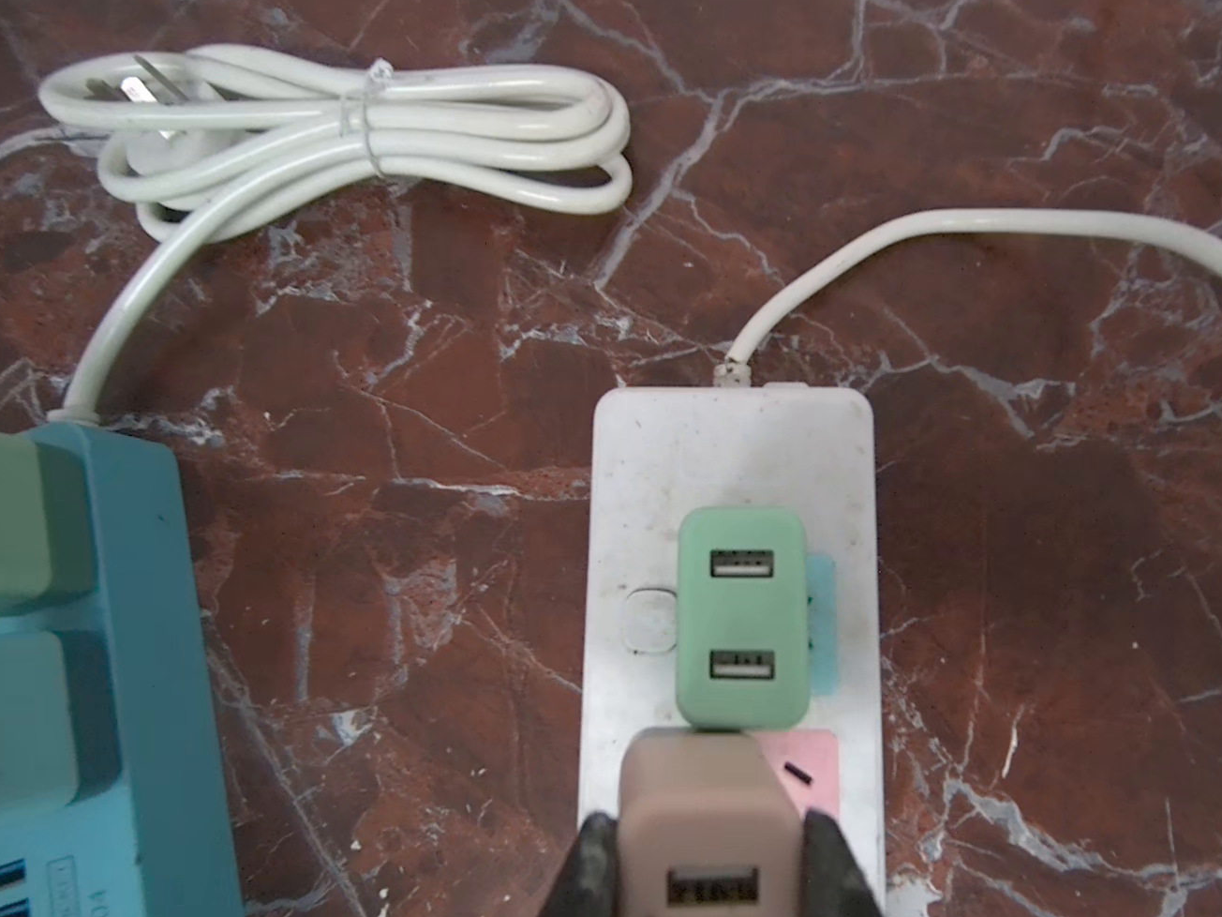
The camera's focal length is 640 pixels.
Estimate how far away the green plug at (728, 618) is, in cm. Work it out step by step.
Actual size ≈ 2.6 cm
Edges: (677, 618), (809, 618)
Apparent size = 809 - 677 = 132 px
Depth = focal length * actual size / apparent size = 640 * 2.6 / 132 = 12.6 cm
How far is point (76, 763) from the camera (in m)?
0.157
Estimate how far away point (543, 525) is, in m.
0.206
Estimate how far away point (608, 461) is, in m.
0.177
